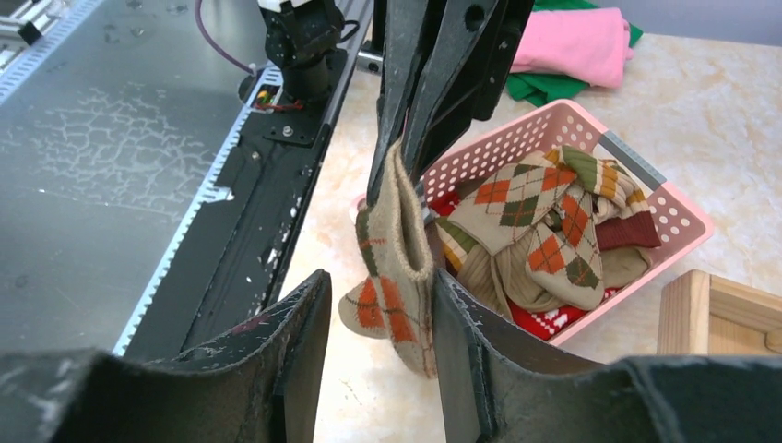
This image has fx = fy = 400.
I need to center on the pink perforated plastic basket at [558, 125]. Shift left or right?
Right
Give the horizontal offset in the image from the fingertips to the wooden stand base tray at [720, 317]. I need it in m. No need to be exact.
Right by 0.34 meters
What distance is the beige orange-and-green argyle fabric sock at [403, 283] from the robot's fingertips? I need it in m. No need to be exact.
0.01 meters
What's the along-axis gap between the gripper tips and the wooden stand base tray? I need it in m. No need to be exact.
0.11 meters
What distance along the pointing axis separates the jaws from the pink perforated plastic basket? I need it in m. No need to be exact.
0.32 meters
